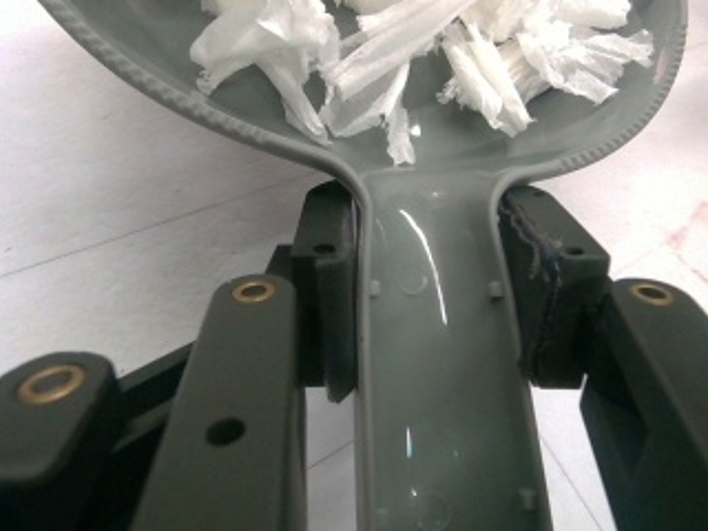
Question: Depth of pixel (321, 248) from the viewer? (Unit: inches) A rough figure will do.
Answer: 3 in.

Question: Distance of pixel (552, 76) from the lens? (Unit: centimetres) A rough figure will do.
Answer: 11 cm.

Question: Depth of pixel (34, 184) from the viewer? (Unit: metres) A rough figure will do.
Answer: 0.16 m.

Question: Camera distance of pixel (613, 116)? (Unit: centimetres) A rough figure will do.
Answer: 11 cm.

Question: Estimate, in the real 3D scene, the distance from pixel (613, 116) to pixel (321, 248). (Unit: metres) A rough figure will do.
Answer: 0.08 m.

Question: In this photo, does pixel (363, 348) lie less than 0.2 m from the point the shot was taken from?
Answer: Yes.

